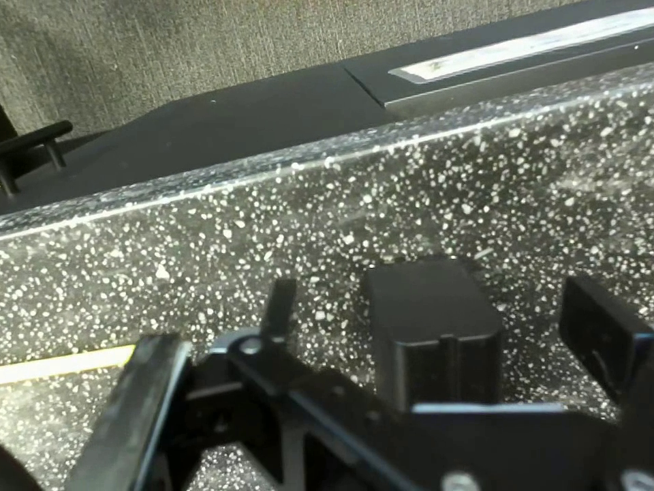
- please estimate depth for the spot at pixel (306, 425)
1) 2.1 inches
2) 3.5 inches
3) 9.4 inches
4) 5.7 inches
- 2
- In terms of depth, which comes first from the camera: the spot at pixel (208, 295) or the spot at pixel (287, 48)?
1) the spot at pixel (208, 295)
2) the spot at pixel (287, 48)
- 1
- I'm trying to figure out how much farther back the spot at pixel (536, 395) is than the spot at pixel (210, 252). Any idea?
1) 2.0 inches
2) 1.2 inches
- 2
